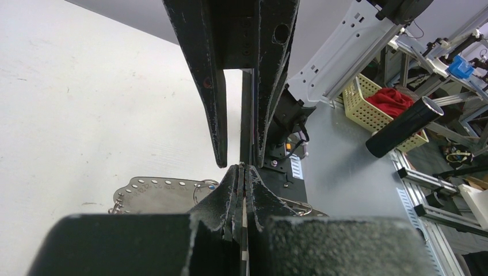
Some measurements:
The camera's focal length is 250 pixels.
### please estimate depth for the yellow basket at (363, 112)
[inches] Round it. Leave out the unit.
32

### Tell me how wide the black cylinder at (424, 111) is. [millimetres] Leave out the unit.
64

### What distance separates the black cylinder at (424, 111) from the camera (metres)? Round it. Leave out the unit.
0.65

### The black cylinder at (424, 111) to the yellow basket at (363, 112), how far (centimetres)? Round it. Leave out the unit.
19

